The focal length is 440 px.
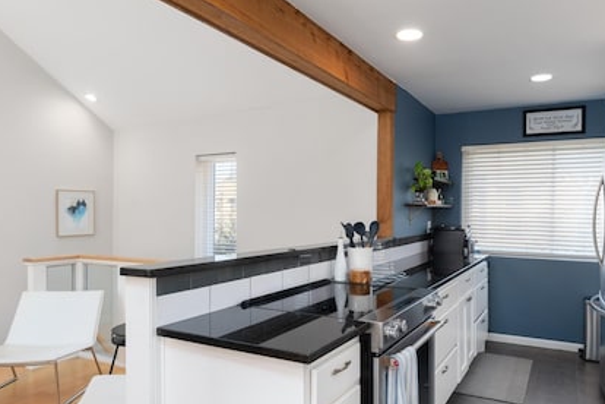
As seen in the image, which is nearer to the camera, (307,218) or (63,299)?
(63,299)

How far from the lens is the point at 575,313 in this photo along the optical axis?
400 cm

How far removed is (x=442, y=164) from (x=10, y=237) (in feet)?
15.3

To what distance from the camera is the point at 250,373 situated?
1.46m

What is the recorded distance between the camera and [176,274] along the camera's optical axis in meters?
1.69

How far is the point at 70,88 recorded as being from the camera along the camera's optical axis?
5.58 m

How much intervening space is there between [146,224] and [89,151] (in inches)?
45.7

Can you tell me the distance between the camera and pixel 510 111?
434 centimetres

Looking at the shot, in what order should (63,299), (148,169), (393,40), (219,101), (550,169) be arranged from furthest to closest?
(148,169) → (219,101) → (550,169) → (63,299) → (393,40)

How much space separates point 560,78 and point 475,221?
1.71 meters

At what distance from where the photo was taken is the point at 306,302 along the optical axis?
2.06 metres

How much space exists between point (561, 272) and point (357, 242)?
2.66 m

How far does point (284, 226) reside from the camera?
465 centimetres

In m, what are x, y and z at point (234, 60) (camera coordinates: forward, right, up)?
(4.25, -0.62, 1.31)

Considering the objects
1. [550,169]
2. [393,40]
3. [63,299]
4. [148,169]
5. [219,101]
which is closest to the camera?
[393,40]

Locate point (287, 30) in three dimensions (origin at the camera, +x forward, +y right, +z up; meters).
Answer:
(2.30, -0.07, 0.87)

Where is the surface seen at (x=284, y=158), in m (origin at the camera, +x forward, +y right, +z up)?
(4.68, -0.18, 0.45)

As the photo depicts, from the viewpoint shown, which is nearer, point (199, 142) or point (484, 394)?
point (484, 394)

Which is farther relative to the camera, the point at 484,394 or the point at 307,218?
the point at 307,218

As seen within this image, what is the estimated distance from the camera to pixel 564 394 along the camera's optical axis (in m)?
3.03

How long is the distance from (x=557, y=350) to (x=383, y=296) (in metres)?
2.92

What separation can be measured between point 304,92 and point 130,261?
7.39ft

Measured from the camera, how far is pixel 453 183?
4.59 metres
